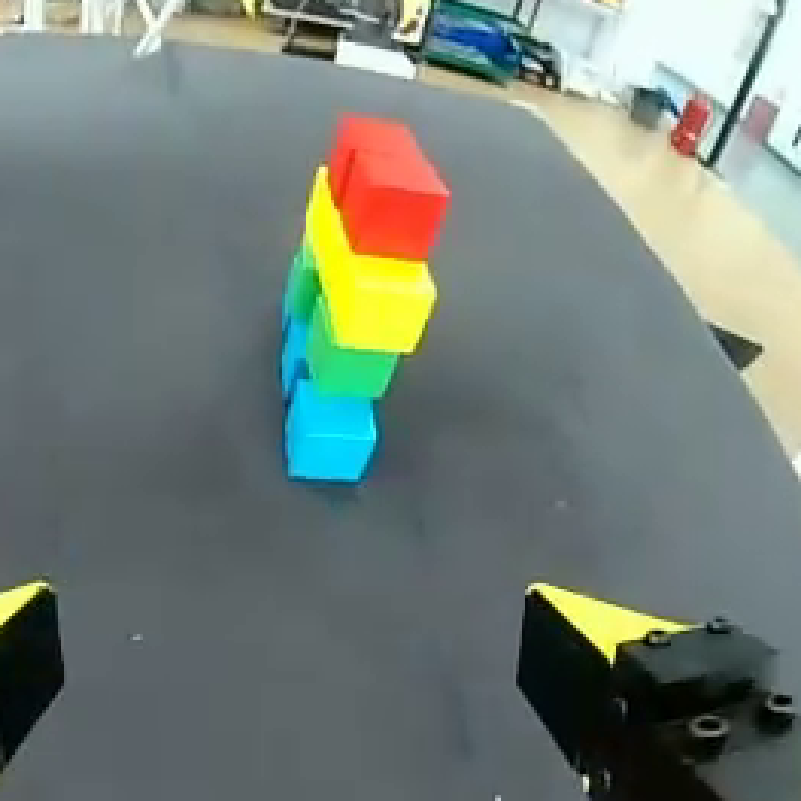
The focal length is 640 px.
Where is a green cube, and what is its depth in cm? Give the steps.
Pixel: (344, 374)
Edges: (310, 337), (383, 392)
Size in pixels = √((383 − 310)² + (392 − 337)²) = 91 px
True size ≈ 3.6 cm
Depth = focal length × true size ÷ size in pixels = 640 × 3.6 ÷ 91 = 25.3 cm
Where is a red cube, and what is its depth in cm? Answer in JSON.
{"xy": [392, 201], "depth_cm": 22.1}
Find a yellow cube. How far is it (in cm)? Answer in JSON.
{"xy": [377, 298], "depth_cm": 22.5}
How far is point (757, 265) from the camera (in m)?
2.674
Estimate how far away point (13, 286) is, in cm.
31.5
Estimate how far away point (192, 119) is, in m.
0.509
